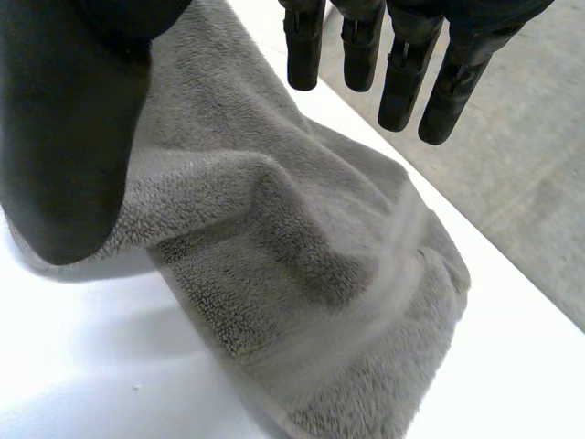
| point [345, 112] depth (from camera) | 73.0 centimetres |
| point [499, 54] depth (from camera) | 57.5 centimetres |
| point [557, 337] depth (from camera) | 43.2 centimetres |
| point [328, 71] depth (from camera) | 83.3 centimetres |
| point [580, 113] depth (from camera) | 50.3 centimetres |
